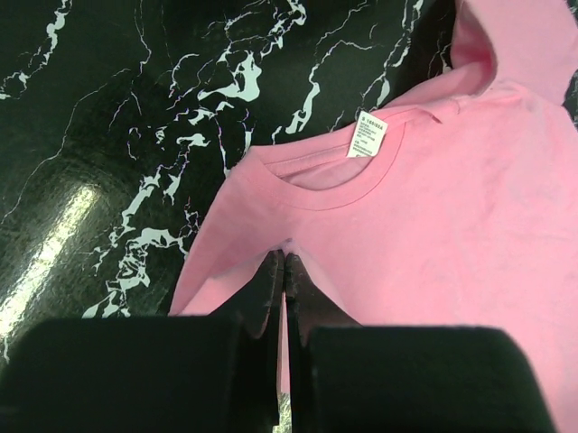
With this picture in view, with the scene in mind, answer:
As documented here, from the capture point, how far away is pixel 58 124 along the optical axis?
23.2cm

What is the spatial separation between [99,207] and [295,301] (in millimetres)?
201

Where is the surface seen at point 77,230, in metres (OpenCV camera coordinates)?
(-0.144, 0.007, 0.237)

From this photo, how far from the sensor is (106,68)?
9.50 inches

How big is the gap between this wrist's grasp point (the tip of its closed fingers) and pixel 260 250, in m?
0.139

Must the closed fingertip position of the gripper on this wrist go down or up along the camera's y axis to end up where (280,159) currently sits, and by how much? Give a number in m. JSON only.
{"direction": "up", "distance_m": 0.068}

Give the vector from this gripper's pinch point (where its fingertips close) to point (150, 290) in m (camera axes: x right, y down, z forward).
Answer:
(-0.099, 0.032, 0.104)

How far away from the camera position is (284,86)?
0.289 meters

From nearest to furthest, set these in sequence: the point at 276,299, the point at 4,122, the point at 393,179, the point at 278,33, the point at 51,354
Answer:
1. the point at 51,354
2. the point at 276,299
3. the point at 4,122
4. the point at 278,33
5. the point at 393,179

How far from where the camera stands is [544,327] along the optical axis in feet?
1.327

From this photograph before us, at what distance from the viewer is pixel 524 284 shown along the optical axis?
39.1 cm

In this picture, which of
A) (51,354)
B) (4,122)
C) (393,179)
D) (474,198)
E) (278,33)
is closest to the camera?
(51,354)

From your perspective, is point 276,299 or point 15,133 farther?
point 15,133

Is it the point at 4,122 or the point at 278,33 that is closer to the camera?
the point at 4,122

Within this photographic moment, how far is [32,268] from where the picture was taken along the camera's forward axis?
22.7 cm

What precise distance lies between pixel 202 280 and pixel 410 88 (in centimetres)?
25.6

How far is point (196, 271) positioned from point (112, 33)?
0.587 ft

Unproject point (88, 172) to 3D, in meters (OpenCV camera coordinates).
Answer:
(-0.138, -0.032, 0.239)

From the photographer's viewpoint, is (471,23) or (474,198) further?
(474,198)

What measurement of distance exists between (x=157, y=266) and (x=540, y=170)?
420 millimetres

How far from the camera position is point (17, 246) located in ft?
0.738

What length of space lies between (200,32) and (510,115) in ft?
1.085

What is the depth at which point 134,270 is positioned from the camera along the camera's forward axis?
9.83 inches

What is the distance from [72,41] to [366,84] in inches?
9.07

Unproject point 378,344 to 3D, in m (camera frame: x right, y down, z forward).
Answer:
(0.008, 0.011, 0.032)

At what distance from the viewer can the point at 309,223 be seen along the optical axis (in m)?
0.298

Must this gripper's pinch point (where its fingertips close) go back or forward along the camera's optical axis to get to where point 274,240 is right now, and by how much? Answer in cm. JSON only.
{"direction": "forward", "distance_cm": 14.0}
